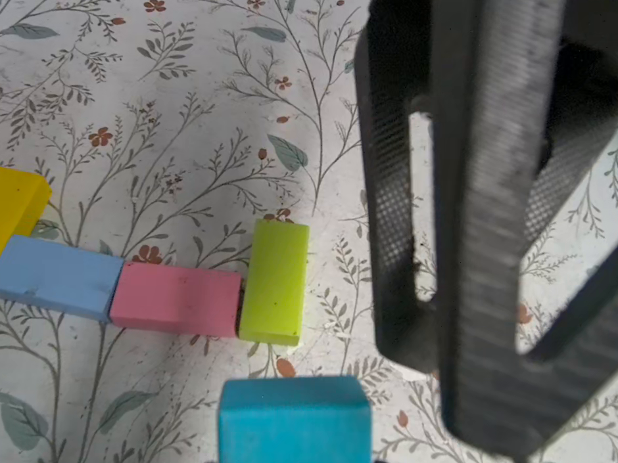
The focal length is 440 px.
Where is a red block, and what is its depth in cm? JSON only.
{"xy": [169, 299], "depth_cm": 21.8}
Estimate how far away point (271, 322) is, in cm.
21.6
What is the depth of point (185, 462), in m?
0.198
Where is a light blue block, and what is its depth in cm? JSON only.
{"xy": [296, 427], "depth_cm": 8.3}
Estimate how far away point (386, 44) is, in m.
0.105
